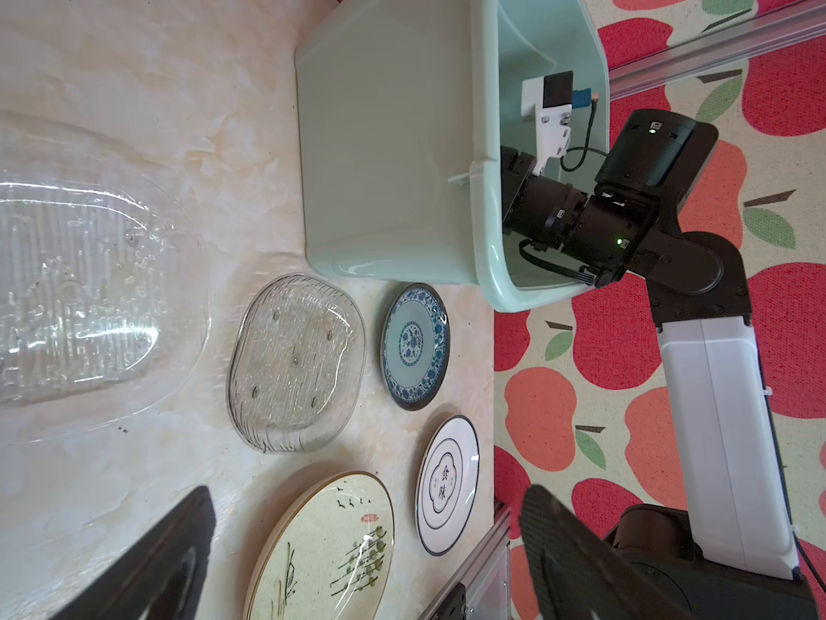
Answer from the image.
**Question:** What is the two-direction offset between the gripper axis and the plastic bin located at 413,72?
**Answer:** The alignment correction needed for the plastic bin located at 413,72 in the tool frame is 3.0 centimetres right and 11.2 centimetres up.

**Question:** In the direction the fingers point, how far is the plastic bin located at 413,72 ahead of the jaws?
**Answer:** 19.3 centimetres or so.

